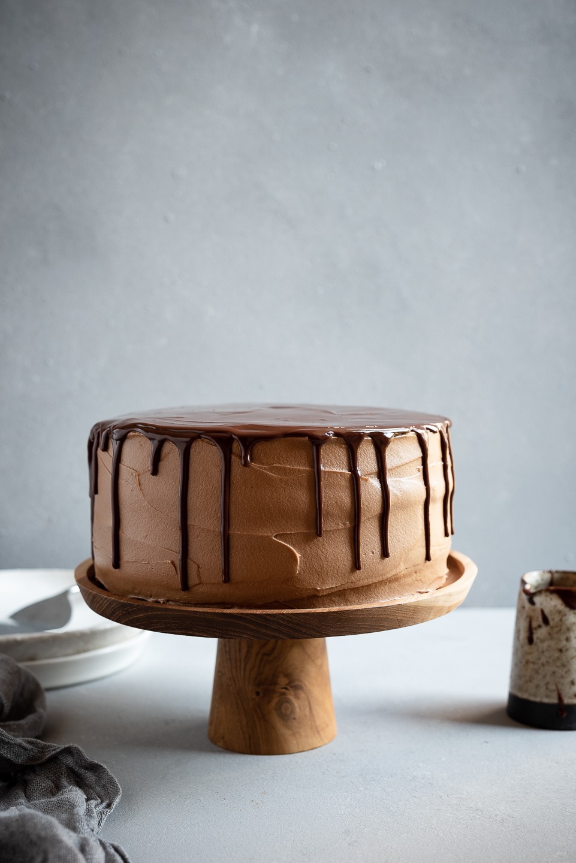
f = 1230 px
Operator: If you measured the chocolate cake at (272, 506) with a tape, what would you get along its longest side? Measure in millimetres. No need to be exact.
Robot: 210
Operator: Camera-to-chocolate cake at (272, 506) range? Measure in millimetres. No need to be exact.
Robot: 710
